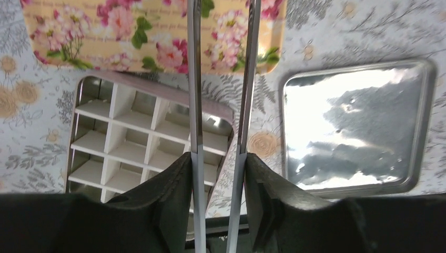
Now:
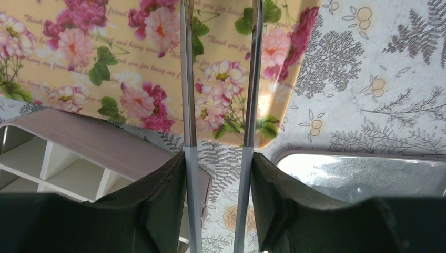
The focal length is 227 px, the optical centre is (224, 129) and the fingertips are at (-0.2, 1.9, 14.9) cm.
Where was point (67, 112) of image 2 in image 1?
[119, 72]
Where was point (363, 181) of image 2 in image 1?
[355, 92]
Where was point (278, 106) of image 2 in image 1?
[276, 40]
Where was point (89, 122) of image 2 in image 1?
[136, 77]
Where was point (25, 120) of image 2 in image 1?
[96, 72]
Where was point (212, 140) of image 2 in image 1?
[231, 73]
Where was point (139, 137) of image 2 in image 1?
[173, 87]
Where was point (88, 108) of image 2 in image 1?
[134, 67]
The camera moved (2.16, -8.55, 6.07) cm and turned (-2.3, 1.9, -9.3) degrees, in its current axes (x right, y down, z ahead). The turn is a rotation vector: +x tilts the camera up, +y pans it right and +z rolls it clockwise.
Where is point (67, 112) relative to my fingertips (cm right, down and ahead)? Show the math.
Match in image 1: (119, 72)
Lens distortion: small
Corrected for the turn = (119, 72) rotated by (2.3, -1.9, 9.3) degrees = (120, 44)
Disparity in y = 44 − 112 = -68 px
Pixels from centre = 44 − 129 = -85 px
Depth = (focal length × move down − pixels from centre × move ahead) / disparity = (227 × (-8.55) − (-85) × 6.07) / (-68) = (-1940.85 − (-515.95)) / (-68) = -1424.9 / (-68) = 21.0 cm
Right of the camera ≈ -14.7 cm
Down from the camera ≈ -1.5 cm
Offset = (right, down, depth) − fingertips = (-14.7, -1.5, 21.0) − (-0.2, 1.9, 14.9) = (-14.5, -3.4, 6.1) cm
Between the fingers? no
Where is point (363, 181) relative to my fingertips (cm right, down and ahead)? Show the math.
Match in image 1: (355, 92)
Lens distortion: small
Corrected for the turn = (355, 92) rotated by (2.3, -1.9, 9.3) degrees = (351, 104)
Disparity in y = 104 − 181 = -77 px
Pixels from centre = 104 − 129 = -25 px
Depth = (focal length × move down − pixels from centre × move ahead) / disparity = (227 × (-8.55) − (-25) × 6.07) / (-77) = (-1940.85 − (-151.75)) / (-77) = -1789.1 / (-77) = 23.2 cm
Right of the camera ≈ 14.4 cm
Down from the camera ≈ 5.4 cm
Offset = (right, down, depth) − fingertips = (14.4, 5.4, 23.2) − (-0.2, 1.9, 14.9) = (14.6, 3.5, 8.3) cm
Between the fingers? no
